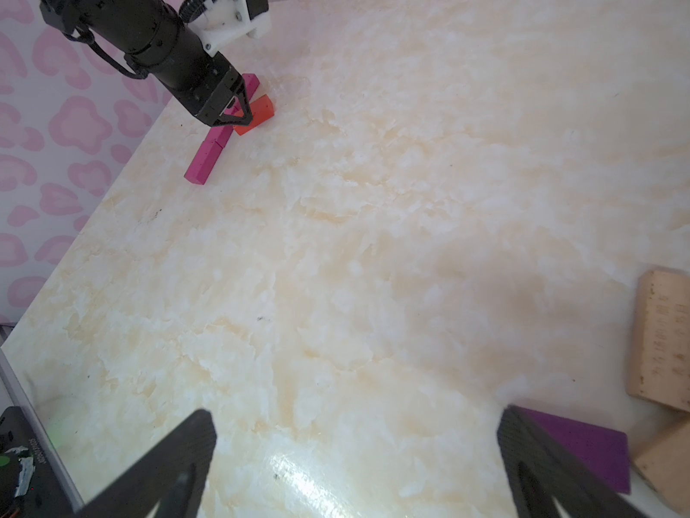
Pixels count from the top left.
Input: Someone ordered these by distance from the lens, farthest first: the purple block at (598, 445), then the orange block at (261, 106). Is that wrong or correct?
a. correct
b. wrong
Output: b
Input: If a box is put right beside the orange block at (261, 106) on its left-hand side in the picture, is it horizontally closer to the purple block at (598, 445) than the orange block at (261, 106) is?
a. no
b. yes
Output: a
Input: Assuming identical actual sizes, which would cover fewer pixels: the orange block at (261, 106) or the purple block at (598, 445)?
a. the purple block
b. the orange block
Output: b
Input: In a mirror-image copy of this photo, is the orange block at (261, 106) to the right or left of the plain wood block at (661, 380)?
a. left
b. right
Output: b
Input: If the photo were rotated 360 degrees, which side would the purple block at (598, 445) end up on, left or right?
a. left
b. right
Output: b
